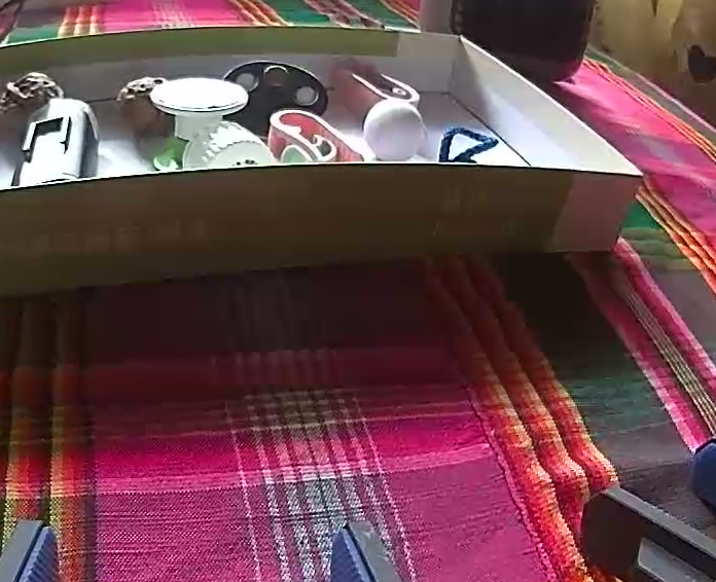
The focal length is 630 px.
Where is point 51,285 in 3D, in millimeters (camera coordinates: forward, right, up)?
(162, -84, 3)

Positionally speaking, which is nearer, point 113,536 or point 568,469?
point 113,536

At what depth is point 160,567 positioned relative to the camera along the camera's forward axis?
11.2 centimetres

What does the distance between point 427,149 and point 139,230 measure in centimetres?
15.3

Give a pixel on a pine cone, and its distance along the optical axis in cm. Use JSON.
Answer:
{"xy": [30, 91], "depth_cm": 21.7}

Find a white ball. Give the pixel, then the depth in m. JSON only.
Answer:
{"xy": [392, 126], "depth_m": 0.247}

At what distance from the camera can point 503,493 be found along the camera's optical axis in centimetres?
14.4

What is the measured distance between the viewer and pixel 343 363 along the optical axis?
0.17 meters

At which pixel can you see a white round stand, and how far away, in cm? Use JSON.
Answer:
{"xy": [200, 99], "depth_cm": 20.7}

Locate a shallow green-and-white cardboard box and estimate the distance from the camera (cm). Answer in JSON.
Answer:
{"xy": [255, 226], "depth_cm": 17.4}

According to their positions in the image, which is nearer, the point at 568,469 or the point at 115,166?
the point at 568,469

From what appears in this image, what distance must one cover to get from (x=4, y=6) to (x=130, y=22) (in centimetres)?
9.8

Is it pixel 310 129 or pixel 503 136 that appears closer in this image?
pixel 310 129

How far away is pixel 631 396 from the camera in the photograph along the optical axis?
0.18 metres

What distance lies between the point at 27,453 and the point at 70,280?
56 millimetres

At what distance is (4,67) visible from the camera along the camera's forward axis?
24.2 centimetres

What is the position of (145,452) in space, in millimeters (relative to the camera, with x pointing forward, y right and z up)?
(133, -47, -36)

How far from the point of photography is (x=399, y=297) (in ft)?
0.63

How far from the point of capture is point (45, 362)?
148 mm

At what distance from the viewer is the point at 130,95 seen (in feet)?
0.76

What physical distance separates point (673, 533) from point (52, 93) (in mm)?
250
